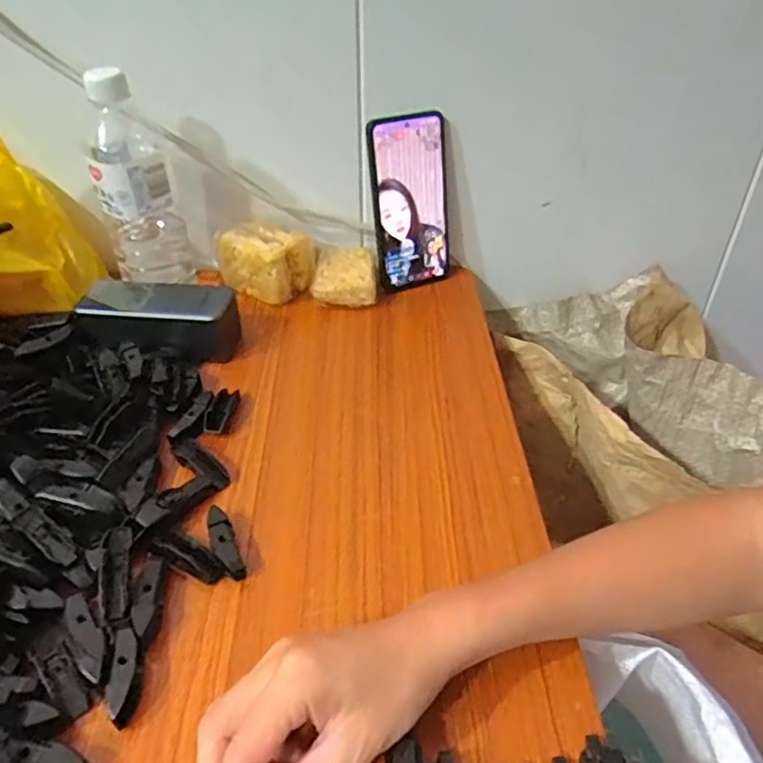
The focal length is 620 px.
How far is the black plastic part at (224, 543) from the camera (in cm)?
38.4
